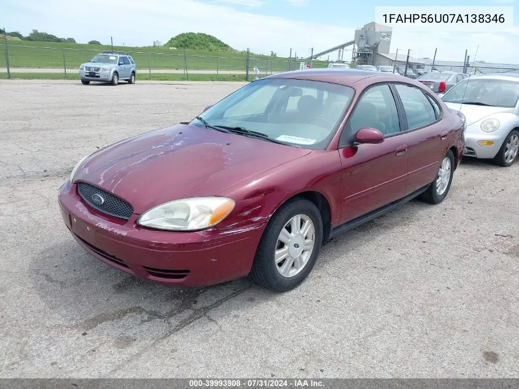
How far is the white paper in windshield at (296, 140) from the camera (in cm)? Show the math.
Opposite edges: (277, 137), (314, 143)
True span ~ 30.2 cm
Span in pixels = sqrt((314 - 277)**2 + (143 - 137)**2) = 37 px
Focal length ~ 440 px
Distance from the camera = focal length * true span / span in pixels = 440 * 30.2 / 37 = 359.1 cm
